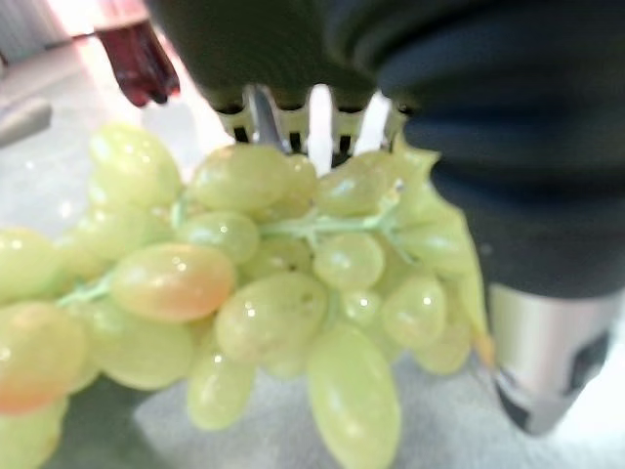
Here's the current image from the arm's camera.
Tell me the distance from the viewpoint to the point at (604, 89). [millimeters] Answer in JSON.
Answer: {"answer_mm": 41}
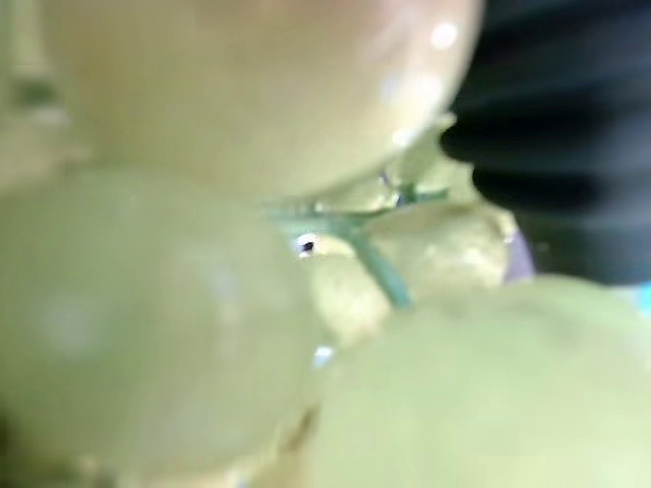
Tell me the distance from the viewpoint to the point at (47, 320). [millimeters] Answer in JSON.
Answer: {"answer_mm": 80}
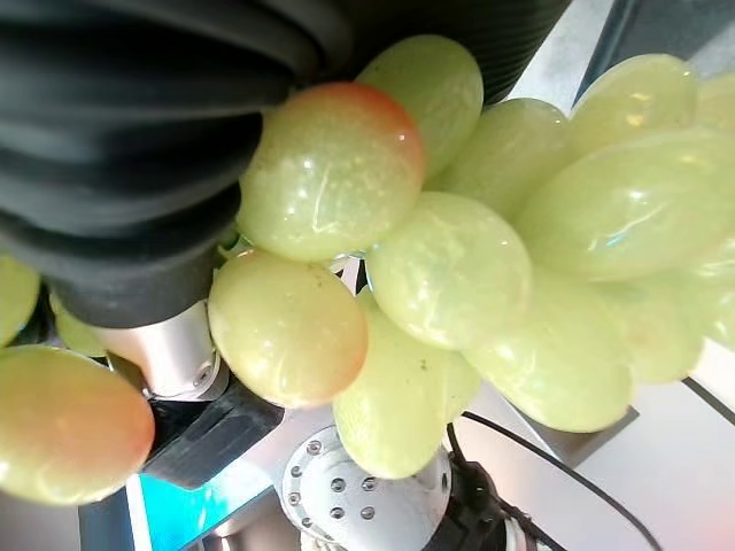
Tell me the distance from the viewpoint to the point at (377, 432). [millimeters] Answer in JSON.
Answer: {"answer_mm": 91}
